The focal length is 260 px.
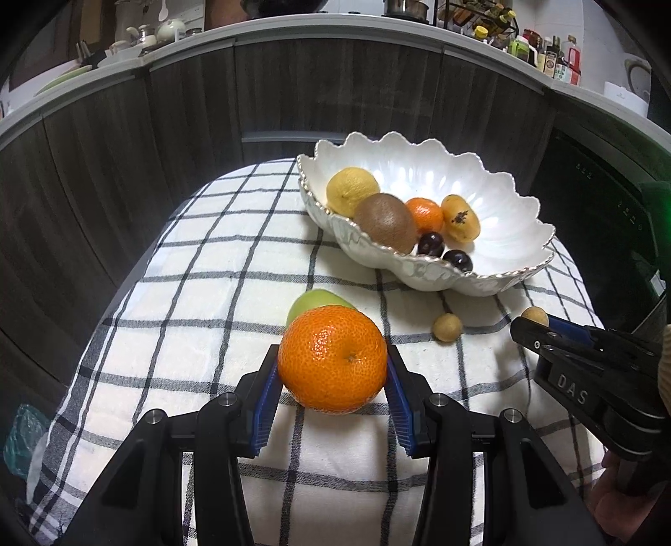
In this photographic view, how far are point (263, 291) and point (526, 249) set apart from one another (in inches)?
10.47

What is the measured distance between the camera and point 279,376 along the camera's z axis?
9.9cm

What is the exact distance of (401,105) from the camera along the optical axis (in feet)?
1.95

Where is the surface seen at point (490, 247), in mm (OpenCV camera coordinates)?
(183, -44, 258)

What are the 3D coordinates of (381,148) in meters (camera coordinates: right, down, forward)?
(0.071, -0.196, 0.328)

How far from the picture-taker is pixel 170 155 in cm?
75.6

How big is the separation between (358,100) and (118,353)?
2.569 feet

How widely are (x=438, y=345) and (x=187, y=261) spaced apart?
0.808ft

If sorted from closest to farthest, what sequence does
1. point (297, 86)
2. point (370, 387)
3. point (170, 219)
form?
point (370, 387)
point (170, 219)
point (297, 86)

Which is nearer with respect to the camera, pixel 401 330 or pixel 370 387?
pixel 370 387

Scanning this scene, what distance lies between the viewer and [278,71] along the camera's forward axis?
54.6 centimetres

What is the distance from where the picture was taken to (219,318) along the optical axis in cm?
19.2

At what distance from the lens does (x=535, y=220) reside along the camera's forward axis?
222mm

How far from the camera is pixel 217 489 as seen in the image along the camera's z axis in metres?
0.04

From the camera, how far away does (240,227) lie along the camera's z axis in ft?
0.90

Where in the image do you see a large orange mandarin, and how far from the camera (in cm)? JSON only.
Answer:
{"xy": [332, 358], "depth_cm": 9.2}

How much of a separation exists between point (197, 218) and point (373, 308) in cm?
24.0

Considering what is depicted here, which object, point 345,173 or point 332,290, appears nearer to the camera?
point 332,290
